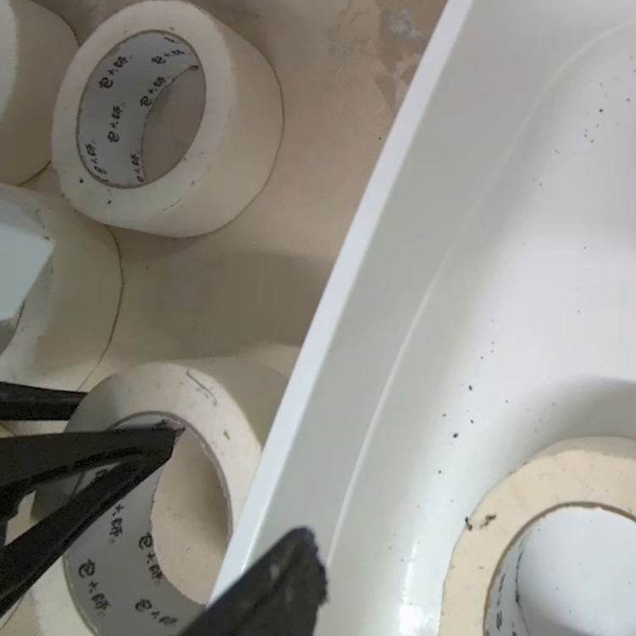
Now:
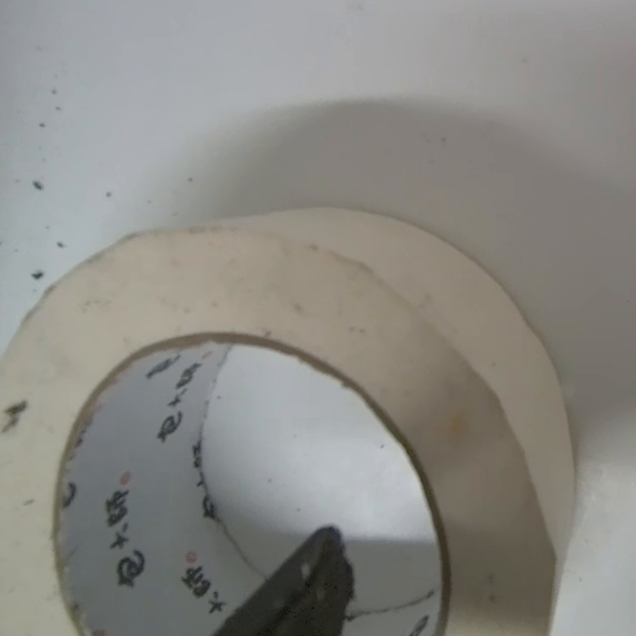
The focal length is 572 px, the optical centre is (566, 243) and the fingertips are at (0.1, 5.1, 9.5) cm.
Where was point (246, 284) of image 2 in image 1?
[625, 484]
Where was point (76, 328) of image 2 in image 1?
[533, 485]
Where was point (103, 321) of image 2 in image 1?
[548, 485]
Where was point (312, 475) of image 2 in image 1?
[583, 592]
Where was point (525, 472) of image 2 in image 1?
out of view
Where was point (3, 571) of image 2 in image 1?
[455, 602]
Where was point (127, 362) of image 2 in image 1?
[553, 508]
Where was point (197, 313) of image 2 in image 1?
[597, 492]
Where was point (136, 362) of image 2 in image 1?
[556, 511]
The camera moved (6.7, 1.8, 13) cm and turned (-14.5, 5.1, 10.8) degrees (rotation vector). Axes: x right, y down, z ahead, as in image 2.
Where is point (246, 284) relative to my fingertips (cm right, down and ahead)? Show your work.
Match in image 1: (625, 484)
Lens distortion: small
With the camera's turn undone = (625, 484) rotated by (14.5, -5.1, -10.8) degrees = (599, 317)
Disparity in x = 599 - 246 = 353 px
Pixels from centre = 599 - 566 = 33 px
Depth = (focal length * move right - pixels from centre * move ahead) / disparity = (572 * 6.7 - 33 * 13) / 353 = (3832.4 - 429) / 353 = 3403.4 / 353 = 9.6 cm
Right of the camera = (x - centre x) * depth / focal length = (246 - 566) * 9.6 / 572 = -5.4 cm
Down from the camera = (y - centre y) * depth / focal length = (284 - 243) * 9.6 / 572 = 0.7 cm
Offset = (right, down, depth) - fingertips = (-5.4, 0.7, 9.6) - (0.1, 5.1, 9.5) = (-5.5, -4.4, 0.1) cm
Between the fingers? no
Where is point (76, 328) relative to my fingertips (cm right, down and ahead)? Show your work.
Match in image 1: (533, 485)
Lens distortion: small
With the camera's turn undone = (533, 485) rotated by (14.5, -5.1, -10.8) degrees = (516, 336)
Disparity in x = 516 - 76 = 440 px
Pixels from centre = 516 - 566 = -50 px
Depth = (focal length * move right - pixels from centre * move ahead) / disparity = (572 * 6.7 - (-50) * 13) / 440 = (3832.4 - (-650)) / 440 = 4482.4 / 440 = 10.2 cm
Right of the camera = (x - centre x) * depth / focal length = (76 - 566) * 10.2 / 572 = -8.7 cm
Down from the camera = (y - centre y) * depth / focal length = (328 - 243) * 10.2 / 572 = 1.5 cm
Offset = (right, down, depth) - fingertips = (-8.7, 1.5, 10.2) - (0.1, 5.1, 9.5) = (-8.8, -3.6, 0.7) cm
Between the fingers? no
